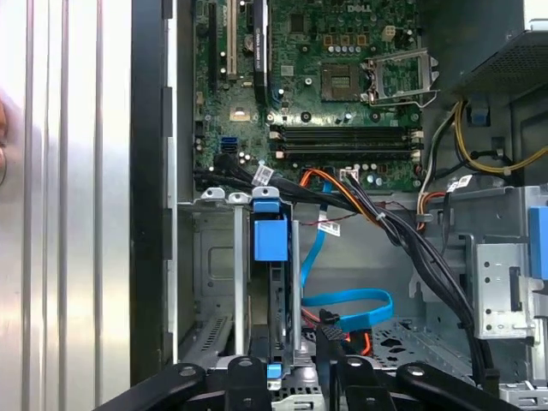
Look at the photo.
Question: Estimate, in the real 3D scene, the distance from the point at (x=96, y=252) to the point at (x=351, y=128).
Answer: I'd say 0.310 m.

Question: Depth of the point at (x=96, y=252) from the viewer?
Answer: Somewhere near 0.374 m.

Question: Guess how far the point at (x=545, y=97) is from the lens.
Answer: 0.330 m or so.

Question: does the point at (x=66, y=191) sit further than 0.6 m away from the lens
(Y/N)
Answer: N

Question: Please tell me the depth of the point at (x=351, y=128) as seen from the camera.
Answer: The camera is 0.359 m from the point at (x=351, y=128).

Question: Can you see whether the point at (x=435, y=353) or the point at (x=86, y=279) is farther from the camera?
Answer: The point at (x=86, y=279) lies farther out.

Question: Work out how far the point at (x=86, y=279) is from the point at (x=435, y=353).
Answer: ~0.356 m

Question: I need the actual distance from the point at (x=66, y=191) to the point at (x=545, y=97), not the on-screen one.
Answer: I'd say 0.510 m.

